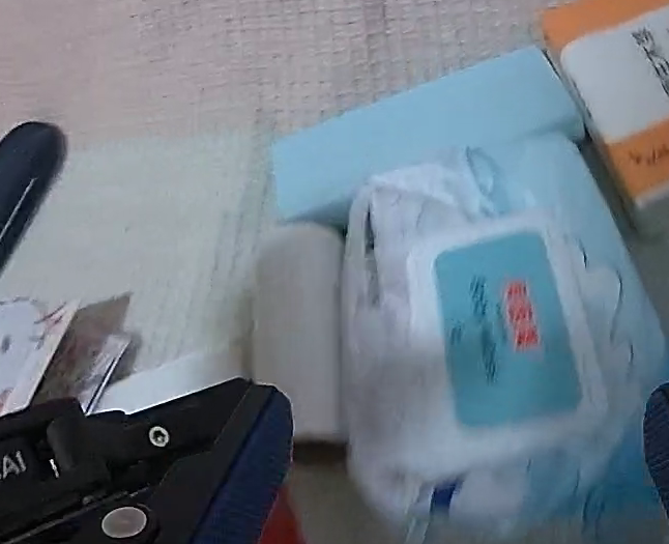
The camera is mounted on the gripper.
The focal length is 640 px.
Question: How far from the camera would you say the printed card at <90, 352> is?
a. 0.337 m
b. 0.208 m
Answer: a

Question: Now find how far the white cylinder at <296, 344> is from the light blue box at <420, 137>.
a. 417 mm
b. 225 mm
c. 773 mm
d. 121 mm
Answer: d

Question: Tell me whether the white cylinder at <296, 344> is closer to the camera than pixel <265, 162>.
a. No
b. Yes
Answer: b

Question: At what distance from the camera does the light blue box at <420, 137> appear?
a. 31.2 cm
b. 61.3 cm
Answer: a

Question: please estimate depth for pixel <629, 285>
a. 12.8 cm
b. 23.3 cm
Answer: b

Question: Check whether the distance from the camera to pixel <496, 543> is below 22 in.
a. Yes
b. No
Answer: a

